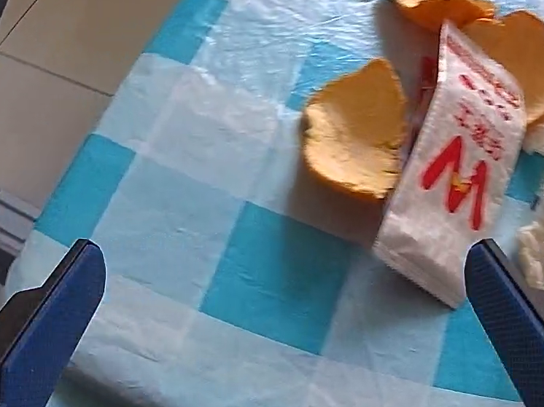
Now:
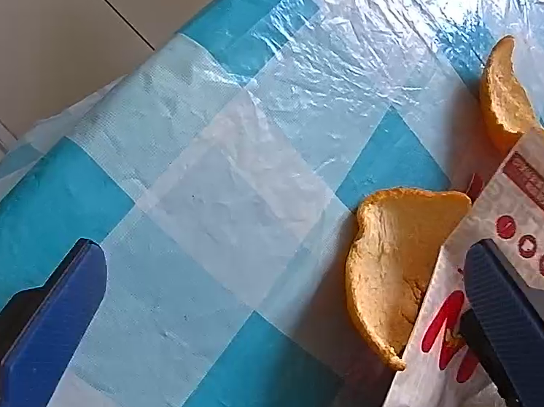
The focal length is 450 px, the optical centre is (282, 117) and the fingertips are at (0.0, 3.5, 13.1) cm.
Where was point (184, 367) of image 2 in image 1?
[202, 252]
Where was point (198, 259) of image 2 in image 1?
[189, 174]
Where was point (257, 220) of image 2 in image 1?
[226, 138]
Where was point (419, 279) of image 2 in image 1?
[389, 141]
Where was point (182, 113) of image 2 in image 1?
[151, 93]
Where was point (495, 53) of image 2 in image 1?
out of view
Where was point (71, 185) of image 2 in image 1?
[93, 155]
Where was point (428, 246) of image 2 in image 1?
[382, 115]
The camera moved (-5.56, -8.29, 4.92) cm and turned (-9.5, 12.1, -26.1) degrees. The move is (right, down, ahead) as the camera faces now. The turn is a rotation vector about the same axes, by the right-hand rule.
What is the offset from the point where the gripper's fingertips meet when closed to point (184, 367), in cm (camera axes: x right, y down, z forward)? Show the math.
Same point in image 1: (202, 252)
Lens distortion: too large to triangulate
Depth ≈ 12.9 cm
Right of the camera ≈ -3.2 cm
Down from the camera ≈ 8.2 cm
From the fingertips = (right, down, depth) - fingertips = (-3.2, 8.2, 12.9) - (0.0, 3.5, 13.1) = (-3.2, 4.7, -0.2) cm
Would closing now pinch that exact spot? no
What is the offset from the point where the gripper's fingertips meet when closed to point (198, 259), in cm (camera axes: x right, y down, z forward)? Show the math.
Same point in image 1: (189, 174)
Lens distortion: small
With the camera's turn undone = (189, 174) rotated by (9.5, -12.1, 26.1) degrees = (87, 30)
Shift in y = 30 - 259 = -229 px
Pixels from centre = 30 - 117 = -87 px
Depth = (focal length × move down - pixels from centre × move ahead) / shift = (450 × (-8.29) - (-87) × 4.92) / (-229) = (-3730.5 - (-428.04)) / (-229) = -3302.46 / (-229) = 14.4 cm
Right of the camera ≈ -2.8 cm
Down from the camera ≈ 4.8 cm
From the fingertips = (right, down, depth) - fingertips = (-2.8, 4.8, 14.4) - (0.0, 3.5, 13.1) = (-2.8, 1.3, 1.3) cm
Would closing now pinch that exact spot? maybe
